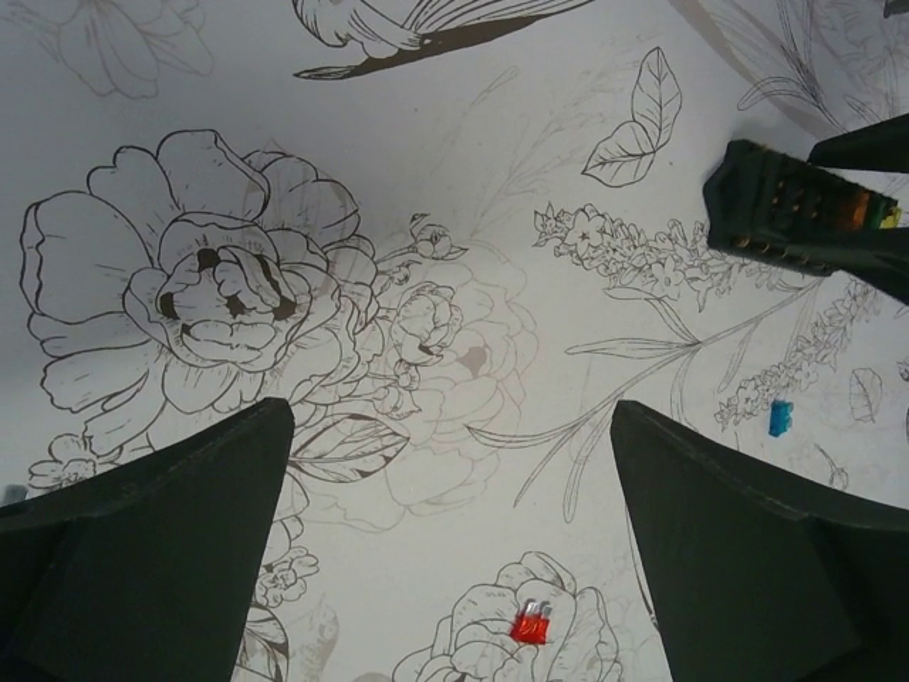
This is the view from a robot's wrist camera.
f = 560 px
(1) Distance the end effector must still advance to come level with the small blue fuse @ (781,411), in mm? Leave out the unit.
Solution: 91
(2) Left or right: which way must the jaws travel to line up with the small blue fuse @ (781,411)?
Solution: right
